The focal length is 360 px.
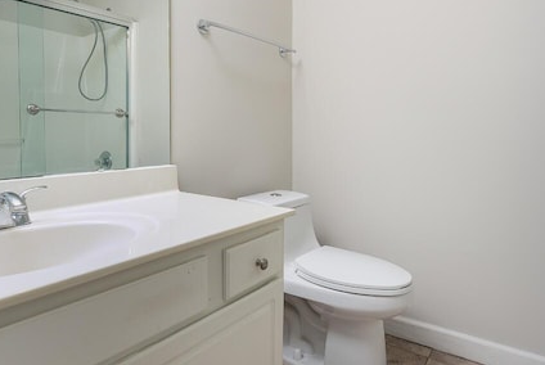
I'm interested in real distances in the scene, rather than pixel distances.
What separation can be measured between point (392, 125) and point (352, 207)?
0.46 m

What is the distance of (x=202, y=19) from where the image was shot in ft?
4.71

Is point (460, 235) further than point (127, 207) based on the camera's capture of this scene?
Yes

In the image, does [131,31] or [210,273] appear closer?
[210,273]

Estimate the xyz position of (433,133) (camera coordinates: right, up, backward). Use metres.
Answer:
(0.72, 0.23, -1.61)

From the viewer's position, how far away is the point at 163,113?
1352mm

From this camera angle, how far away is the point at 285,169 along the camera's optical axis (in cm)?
201

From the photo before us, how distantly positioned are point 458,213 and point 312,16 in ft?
3.99

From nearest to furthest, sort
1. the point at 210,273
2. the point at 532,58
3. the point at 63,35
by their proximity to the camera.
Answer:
the point at 210,273
the point at 63,35
the point at 532,58

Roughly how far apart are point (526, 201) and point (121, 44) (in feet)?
5.43

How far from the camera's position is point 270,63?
1808 millimetres

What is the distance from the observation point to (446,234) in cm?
165

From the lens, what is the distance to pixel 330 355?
59.0 inches

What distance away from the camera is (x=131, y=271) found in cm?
70

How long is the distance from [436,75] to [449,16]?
0.25 meters

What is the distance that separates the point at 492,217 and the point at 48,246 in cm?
160

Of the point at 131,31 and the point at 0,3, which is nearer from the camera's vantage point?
the point at 0,3

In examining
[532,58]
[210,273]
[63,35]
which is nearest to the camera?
[210,273]

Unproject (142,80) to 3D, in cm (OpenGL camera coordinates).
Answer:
(-47, 37, -129)

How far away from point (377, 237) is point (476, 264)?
0.43 meters

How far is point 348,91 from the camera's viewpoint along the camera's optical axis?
1.81m

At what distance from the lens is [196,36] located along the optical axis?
4.68 ft

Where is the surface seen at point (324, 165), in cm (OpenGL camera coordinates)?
(28, 10, -194)
